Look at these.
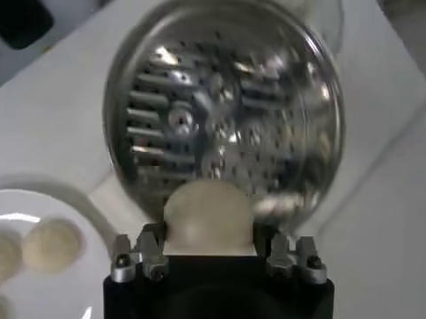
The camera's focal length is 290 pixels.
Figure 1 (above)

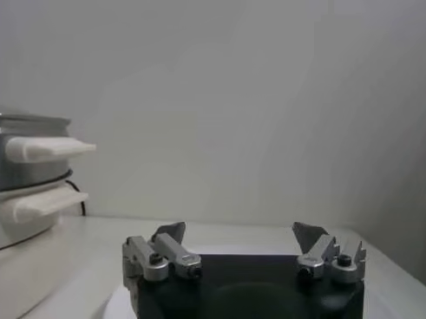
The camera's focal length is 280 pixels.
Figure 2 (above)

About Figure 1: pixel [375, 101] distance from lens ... 25.1 inches
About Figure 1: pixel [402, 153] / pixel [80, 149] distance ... 26.4 inches
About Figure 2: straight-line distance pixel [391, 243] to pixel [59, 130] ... 28.9 inches
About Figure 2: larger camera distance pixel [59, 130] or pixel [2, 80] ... Pixel [2, 80]
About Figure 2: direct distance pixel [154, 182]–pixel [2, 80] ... 16.3 inches
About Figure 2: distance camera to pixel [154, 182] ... 26.2 inches
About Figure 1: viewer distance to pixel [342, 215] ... 24.5 inches
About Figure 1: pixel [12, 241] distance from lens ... 17.2 inches
